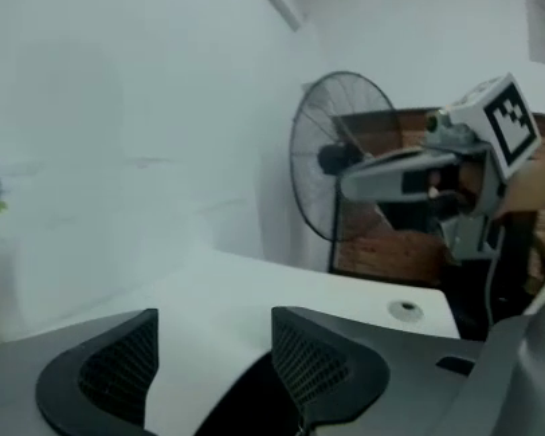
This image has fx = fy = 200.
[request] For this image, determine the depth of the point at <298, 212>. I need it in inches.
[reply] approx. 51.5 inches
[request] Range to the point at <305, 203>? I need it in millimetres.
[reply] approx. 827 millimetres
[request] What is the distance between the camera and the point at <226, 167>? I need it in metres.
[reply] approx. 0.647 metres
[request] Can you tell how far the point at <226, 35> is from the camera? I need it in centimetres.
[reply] approx. 60.6 centimetres
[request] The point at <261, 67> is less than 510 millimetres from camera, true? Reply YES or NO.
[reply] NO
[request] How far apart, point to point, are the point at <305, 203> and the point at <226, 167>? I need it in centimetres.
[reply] approx. 35.1 centimetres
